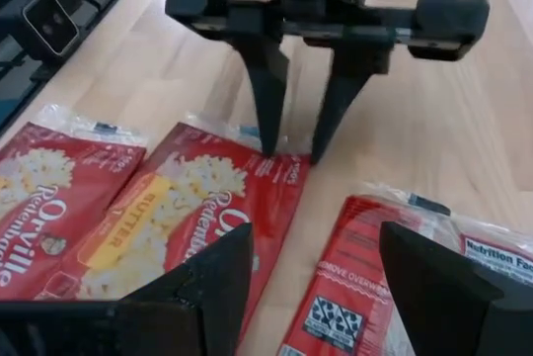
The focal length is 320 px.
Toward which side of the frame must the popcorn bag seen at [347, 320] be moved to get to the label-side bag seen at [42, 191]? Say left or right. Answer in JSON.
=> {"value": "left"}
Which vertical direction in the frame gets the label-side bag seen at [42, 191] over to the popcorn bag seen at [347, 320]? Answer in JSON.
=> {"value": "down"}
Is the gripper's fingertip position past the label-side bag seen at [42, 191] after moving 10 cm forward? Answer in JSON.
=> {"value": true}
